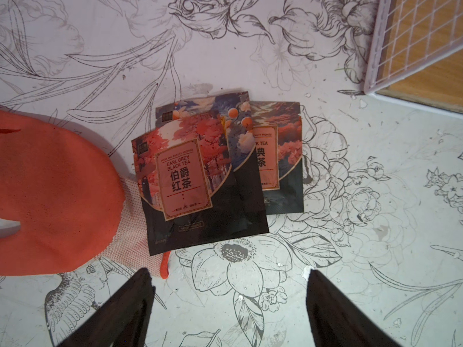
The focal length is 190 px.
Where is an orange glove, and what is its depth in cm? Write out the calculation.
Location: (38, 177)
Endpoints: (43, 122), (43, 273)
Apparent size = 273 − 122 = 151 px
True size ≈ 11.2 cm
Depth = focal length × true size / apparent size = 190 × 11.2 / 151 = 14.1 cm
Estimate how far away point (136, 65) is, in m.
0.17
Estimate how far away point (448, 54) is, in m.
0.10
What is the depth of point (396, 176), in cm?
16.7
